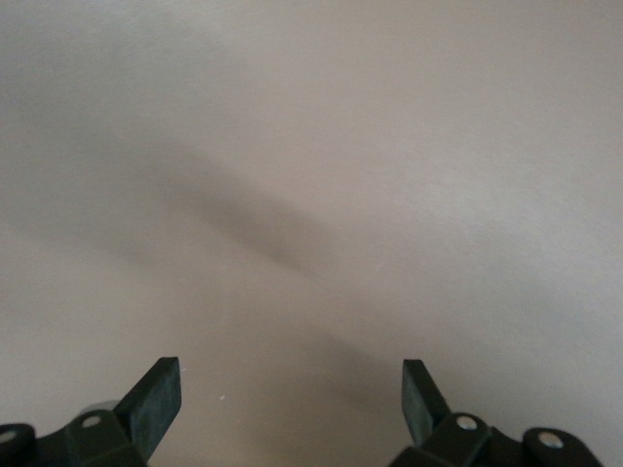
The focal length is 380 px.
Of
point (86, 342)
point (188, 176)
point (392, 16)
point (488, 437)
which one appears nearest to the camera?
point (488, 437)

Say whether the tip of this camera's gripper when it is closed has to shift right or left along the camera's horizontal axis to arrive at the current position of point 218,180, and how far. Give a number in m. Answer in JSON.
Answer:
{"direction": "left", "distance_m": 0.050}

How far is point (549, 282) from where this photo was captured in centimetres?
25.5

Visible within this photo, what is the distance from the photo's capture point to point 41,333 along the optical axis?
0.866ft

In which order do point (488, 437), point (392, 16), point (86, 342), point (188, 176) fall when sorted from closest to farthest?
1. point (488, 437)
2. point (392, 16)
3. point (188, 176)
4. point (86, 342)

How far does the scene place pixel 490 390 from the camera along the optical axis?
0.278m

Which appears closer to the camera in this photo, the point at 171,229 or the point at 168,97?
the point at 168,97

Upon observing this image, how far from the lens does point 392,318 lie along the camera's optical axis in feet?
0.859

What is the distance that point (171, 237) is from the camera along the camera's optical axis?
24.6 centimetres

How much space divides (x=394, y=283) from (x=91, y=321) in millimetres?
212

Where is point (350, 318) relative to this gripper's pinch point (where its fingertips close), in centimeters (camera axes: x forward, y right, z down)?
(9.7, 3.6, -0.6)

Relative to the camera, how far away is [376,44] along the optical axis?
216mm

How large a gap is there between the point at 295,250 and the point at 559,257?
176mm

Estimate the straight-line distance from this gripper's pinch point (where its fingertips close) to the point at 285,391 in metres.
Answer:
0.125

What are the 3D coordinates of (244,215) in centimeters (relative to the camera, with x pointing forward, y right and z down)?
(24.2, -4.5, -1.4)

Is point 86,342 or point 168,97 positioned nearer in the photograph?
point 168,97

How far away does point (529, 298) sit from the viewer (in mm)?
258

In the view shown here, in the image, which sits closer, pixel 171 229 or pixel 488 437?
pixel 488 437

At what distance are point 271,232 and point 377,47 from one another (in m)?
0.127

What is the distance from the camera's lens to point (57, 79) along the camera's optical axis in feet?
0.722

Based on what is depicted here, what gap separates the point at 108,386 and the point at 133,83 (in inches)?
8.41

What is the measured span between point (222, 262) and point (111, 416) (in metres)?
0.148

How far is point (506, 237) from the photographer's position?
24.6 centimetres

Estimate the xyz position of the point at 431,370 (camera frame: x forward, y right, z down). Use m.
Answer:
(0.273, 0.085, 0.096)

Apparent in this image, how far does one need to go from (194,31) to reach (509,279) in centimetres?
25.2

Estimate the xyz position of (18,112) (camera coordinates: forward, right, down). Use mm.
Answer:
(225, -178, -75)

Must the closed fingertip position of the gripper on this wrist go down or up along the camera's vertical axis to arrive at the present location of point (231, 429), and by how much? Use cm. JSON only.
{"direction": "down", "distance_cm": 8.4}
